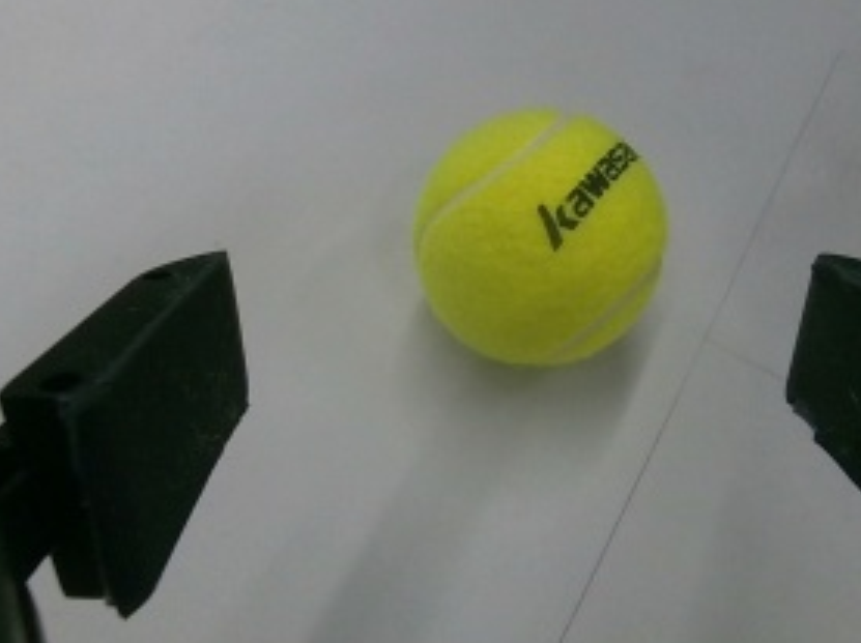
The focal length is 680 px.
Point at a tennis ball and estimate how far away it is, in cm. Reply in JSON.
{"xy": [542, 218], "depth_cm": 14.8}
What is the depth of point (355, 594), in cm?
15.9
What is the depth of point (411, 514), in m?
0.170
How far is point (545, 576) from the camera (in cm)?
16.7
